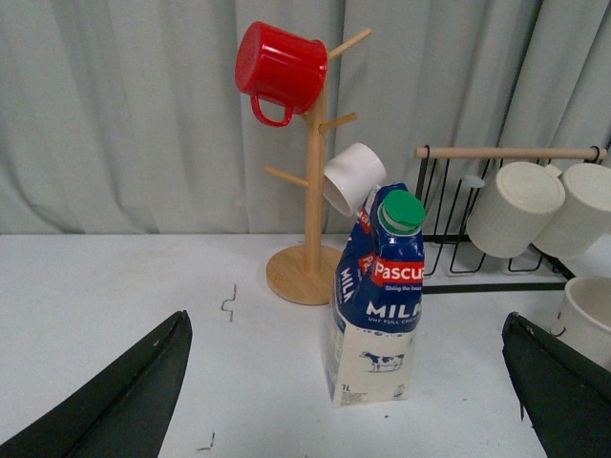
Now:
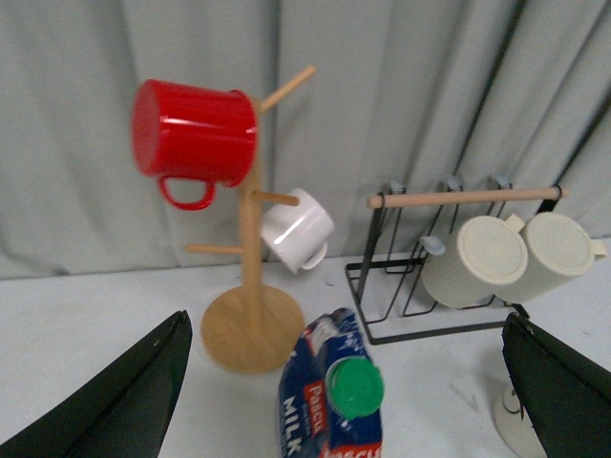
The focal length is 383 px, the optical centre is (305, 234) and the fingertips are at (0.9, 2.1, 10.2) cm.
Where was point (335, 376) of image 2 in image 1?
[385, 202]
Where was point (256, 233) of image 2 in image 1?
[320, 168]
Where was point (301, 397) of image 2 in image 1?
[355, 266]
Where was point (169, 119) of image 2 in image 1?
[266, 47]
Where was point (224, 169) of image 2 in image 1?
[300, 94]
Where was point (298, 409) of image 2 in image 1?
[352, 274]
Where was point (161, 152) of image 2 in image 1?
[257, 71]
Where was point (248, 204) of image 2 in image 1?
[316, 136]
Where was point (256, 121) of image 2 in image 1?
[327, 62]
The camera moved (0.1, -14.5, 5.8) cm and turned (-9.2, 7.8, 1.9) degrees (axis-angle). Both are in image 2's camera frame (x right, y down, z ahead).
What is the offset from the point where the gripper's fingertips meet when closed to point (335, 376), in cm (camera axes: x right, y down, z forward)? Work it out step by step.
In image 1: (385, 202)
Lens distortion: small
Corrected for the turn = (385, 202) rotated by (9.2, -7.8, -1.9) degrees = (331, 138)
Parallax in y = 138 - 376 = -238 px
Pixels from centre = 138 - 234 = -96 px
Depth = (focal length × move down - pixels from centre × move ahead) / parallax = (383 × (-14.5) - (-96) × 5.8) / (-238) = (-5553.5 - (-556.8)) / (-238) = -4996.7 / (-238) = 21.0 cm
Right of the camera = (x - centre x) × depth / focal length = (335 - 305) × 21.0 / 383 = 1.6 cm
Down from the camera = (y - centre y) × depth / focal length = (376 - 234) × 21.0 / 383 = 7.8 cm
From the fingertips = (right, down, depth) - fingertips = (1.6, 7.8, 21.0) - (0.9, 2.1, 10.2) = (0.7, 5.7, 10.8) cm
Would the fingertips close on that exact spot? no
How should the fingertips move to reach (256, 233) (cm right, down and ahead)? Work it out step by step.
In image 1: (320, 168)
Lens distortion: small
Corrected for the turn = (320, 168) rotated by (9.2, -7.8, -1.9) degrees = (264, 102)
Parallax in y = 102 - 233 = -131 px
Pixels from centre = 102 - 234 = -132 px
Depth = (focal length × move down - pixels from centre × move ahead) / parallax = (383 × (-14.5) - (-132) × 5.8) / (-131) = (-5553.5 - (-765.6)) / (-131) = -4787.9 / (-131) = 36.5 cm
Right of the camera = (x - centre x) × depth / focal length = (256 - 305) × 36.5 / 383 = -4.7 cm
Down from the camera = (y - centre y) × depth / focal length = (233 - 234) × 36.5 / 383 = -0.1 cm
From the fingertips = (right, down, depth) - fingertips = (-4.7, -0.1, 36.5) - (0.9, 2.1, 10.2) = (-5.6, -2.2, 26.3) cm
Would the fingertips close on that exact spot? no
